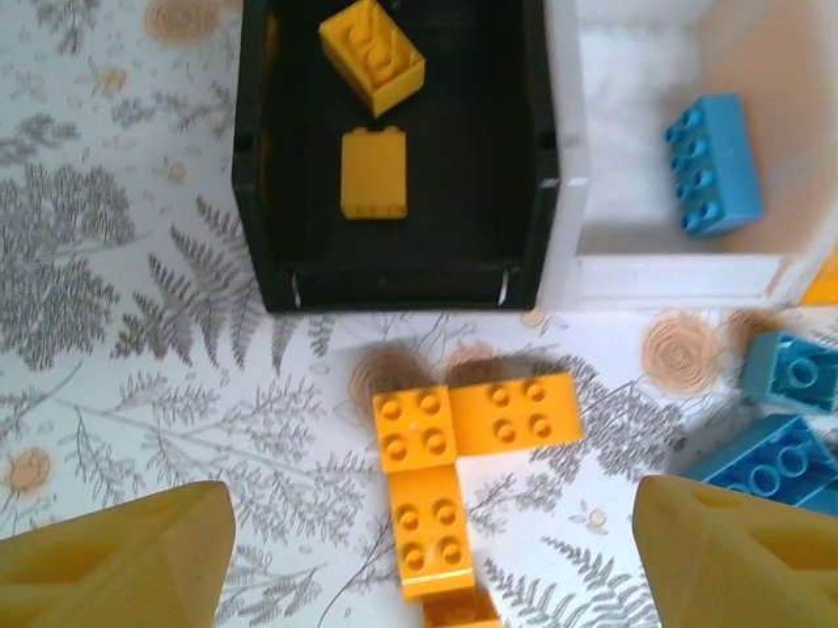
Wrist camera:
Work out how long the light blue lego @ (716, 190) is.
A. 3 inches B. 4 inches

A.

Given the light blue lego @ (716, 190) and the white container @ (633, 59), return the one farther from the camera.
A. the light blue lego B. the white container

B.

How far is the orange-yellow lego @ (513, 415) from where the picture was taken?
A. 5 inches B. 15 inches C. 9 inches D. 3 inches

C.

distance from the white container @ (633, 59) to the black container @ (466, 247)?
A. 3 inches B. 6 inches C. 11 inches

B.

